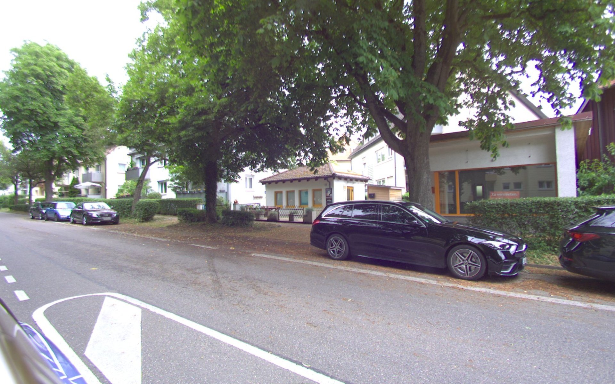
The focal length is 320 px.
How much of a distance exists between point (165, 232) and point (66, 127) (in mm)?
21985

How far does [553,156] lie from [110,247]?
1558cm

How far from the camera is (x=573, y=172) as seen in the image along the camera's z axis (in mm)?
10947

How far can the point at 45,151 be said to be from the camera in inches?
1184

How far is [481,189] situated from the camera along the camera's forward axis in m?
18.8

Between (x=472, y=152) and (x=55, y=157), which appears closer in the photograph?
(x=472, y=152)

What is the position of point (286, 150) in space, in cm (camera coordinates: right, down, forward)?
(-80, -192, 1583)

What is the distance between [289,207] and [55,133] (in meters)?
24.7

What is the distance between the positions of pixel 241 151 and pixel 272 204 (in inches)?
251

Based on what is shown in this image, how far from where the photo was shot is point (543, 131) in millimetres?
11479

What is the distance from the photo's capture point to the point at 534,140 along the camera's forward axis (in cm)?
1200

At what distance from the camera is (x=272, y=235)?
13551 millimetres

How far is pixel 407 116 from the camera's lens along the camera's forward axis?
9.65 meters

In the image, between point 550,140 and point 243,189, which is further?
point 243,189

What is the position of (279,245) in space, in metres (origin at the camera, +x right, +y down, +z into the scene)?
(-0.76, 1.76, 10.65)

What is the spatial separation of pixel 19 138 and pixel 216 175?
25.6 m

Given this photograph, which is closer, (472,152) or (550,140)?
(550,140)

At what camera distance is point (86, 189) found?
42.5 metres

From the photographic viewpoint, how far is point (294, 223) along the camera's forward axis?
1848 cm

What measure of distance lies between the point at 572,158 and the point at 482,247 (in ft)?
26.7

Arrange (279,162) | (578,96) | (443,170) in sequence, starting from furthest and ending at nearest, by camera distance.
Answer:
(279,162) > (443,170) > (578,96)

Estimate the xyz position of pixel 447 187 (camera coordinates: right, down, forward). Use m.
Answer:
(7.01, -0.16, 15.44)

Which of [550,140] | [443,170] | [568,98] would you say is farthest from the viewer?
[443,170]
